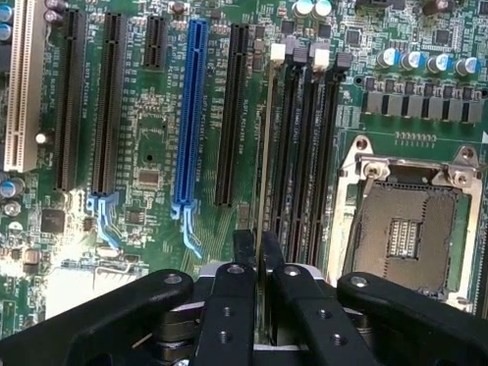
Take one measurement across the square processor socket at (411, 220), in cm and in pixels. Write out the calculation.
True size ~ 7.7 cm
Edges: (334, 210), (477, 229)
Size in pixels = sqrt((477 - 334)**2 + (229 - 210)**2) = 144 px
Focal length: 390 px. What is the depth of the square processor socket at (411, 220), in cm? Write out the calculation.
Distance from the camera = focal length * true size / size in pixels = 390 * 7.7 / 144 = 20.9 cm
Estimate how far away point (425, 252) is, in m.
0.20
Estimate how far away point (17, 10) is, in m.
0.18
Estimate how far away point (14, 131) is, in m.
0.18
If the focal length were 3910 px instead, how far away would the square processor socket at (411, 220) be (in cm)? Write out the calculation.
Distance from the camera = focal length * true size / size in pixels = 3910 * 7.7 / 144 = 209.1 cm
